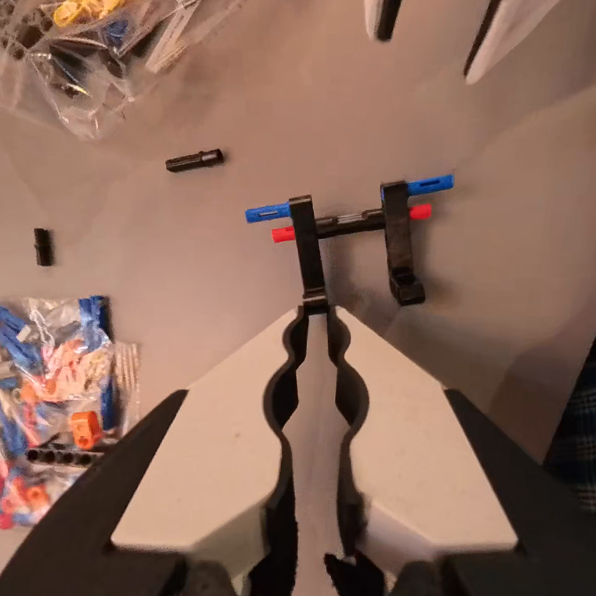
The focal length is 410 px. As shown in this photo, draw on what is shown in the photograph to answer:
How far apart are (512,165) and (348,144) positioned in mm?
61

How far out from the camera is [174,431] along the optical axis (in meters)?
0.082

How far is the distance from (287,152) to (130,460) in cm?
13.3

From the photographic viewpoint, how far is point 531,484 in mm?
66

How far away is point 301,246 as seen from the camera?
5.81 inches

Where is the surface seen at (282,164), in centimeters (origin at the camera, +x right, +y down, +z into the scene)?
(-0.6, -5.1, 17.1)

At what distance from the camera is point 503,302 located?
0.149 metres

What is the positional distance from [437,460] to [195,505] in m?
0.045

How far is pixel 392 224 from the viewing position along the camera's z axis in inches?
5.72

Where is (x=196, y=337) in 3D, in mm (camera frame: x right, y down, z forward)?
(-43, 18, 175)

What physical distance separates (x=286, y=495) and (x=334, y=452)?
0.094 metres

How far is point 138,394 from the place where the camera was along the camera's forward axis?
0.586 ft

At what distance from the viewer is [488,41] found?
0.321ft

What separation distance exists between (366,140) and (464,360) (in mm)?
92

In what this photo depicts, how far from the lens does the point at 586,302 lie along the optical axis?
142 mm

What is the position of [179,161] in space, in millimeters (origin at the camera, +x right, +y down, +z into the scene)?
(-48, -53, 176)

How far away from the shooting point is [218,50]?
18.0cm
